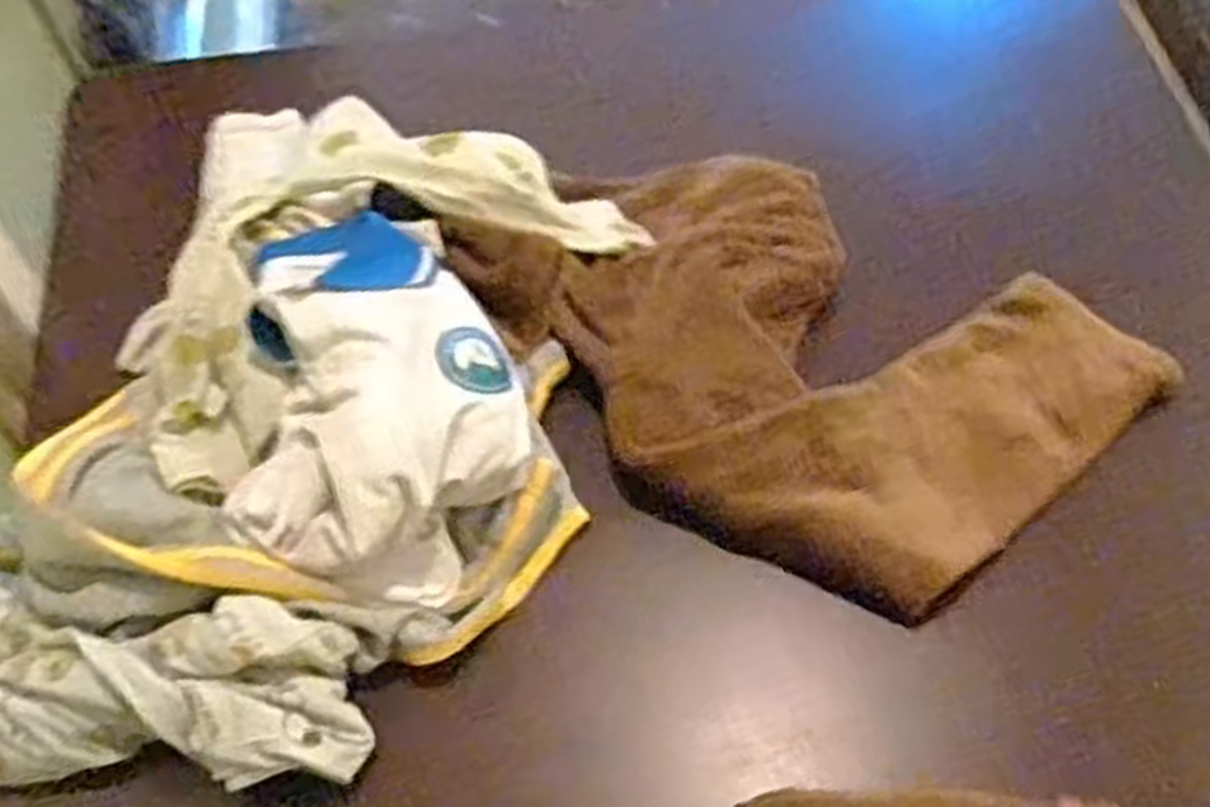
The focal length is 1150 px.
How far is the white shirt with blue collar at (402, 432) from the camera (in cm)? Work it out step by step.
Opposite edges: (382, 215), (382, 597)
Real span ≈ 25.2 cm
Span in the image = 597 − 215 = 382 px
Depth = focal length × real span / span in the image = 1150 × 25.2 / 382 = 75.9 cm
